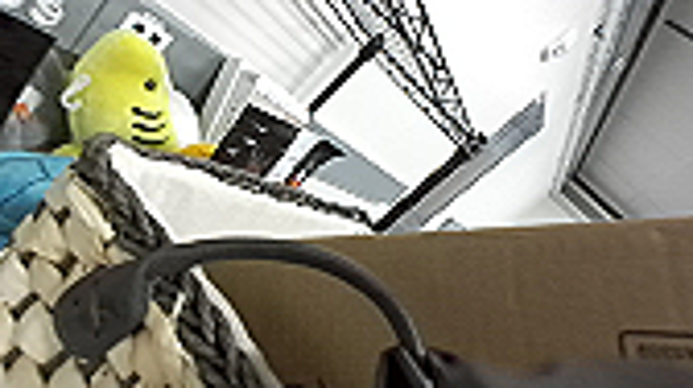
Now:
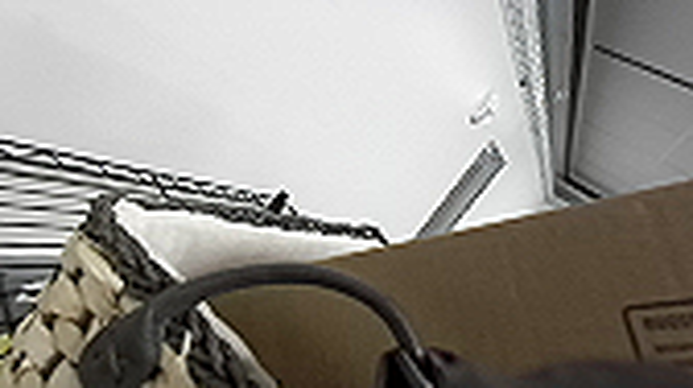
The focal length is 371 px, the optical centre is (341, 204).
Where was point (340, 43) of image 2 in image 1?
out of view
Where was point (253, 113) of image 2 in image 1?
[279, 28]
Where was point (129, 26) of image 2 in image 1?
out of view
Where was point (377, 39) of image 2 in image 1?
out of view
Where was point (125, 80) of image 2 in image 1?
out of view
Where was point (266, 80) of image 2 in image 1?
out of view
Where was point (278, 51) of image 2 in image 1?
out of view
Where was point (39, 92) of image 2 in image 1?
out of view
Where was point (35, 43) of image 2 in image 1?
out of view
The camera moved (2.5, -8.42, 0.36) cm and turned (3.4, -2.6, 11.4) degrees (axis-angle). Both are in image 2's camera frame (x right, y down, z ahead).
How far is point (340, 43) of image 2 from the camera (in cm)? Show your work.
In image 1: out of view, so can't triangulate
Estimated depth: about 75.6 cm
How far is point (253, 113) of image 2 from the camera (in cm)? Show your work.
In image 1: (279, 28)
Lens distortion: small
With the camera's turn undone = (279, 28) rotated by (-3.4, 2.6, -11.4) degrees = (267, 69)
Parallax in y = 69 - 113 = -44 px
Pixels from centre = 69 - 204 = -135 px
Depth = (focal length * move down - pixels from centre * move ahead) / parallax = (371 * (-8.42) - (-135) * 0.36) / (-44) = (-3123.82 - (-48.6)) / (-44) = -3075.22 / (-44) = 69.9 cm
